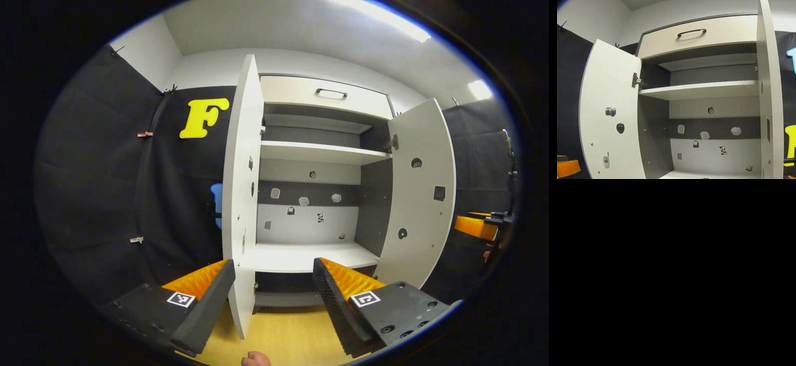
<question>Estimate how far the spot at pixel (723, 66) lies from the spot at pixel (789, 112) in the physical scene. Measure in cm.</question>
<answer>roughly 46.4 cm</answer>
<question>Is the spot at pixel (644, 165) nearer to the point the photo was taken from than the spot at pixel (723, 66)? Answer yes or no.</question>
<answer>yes</answer>
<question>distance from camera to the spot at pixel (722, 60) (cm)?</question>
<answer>roughly 55.4 cm</answer>
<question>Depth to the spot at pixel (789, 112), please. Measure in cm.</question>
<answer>roughly 57.7 cm</answer>
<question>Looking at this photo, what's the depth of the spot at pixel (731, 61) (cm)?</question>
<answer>roughly 55.6 cm</answer>
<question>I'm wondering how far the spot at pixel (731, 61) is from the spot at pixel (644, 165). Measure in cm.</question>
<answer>roughly 60.5 cm</answer>
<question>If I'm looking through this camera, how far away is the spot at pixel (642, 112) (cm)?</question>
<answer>roughly 58.4 cm</answer>
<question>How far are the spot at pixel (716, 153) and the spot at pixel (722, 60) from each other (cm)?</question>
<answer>roughly 47.1 cm</answer>
